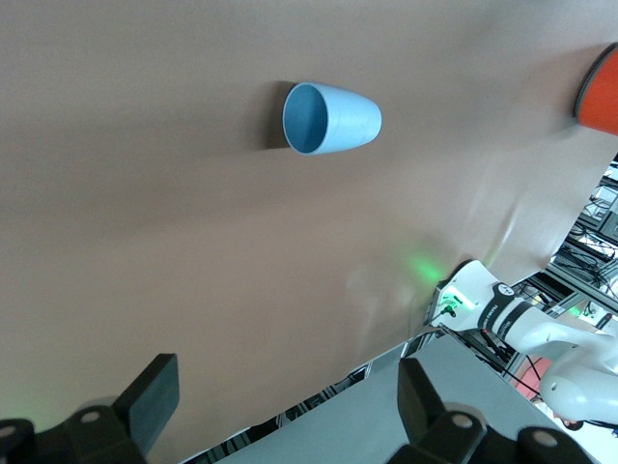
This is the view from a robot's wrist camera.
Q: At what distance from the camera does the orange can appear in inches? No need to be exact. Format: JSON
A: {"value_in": 32}
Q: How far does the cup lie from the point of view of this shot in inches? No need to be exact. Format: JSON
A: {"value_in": 15}
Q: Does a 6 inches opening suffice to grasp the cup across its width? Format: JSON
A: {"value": true}
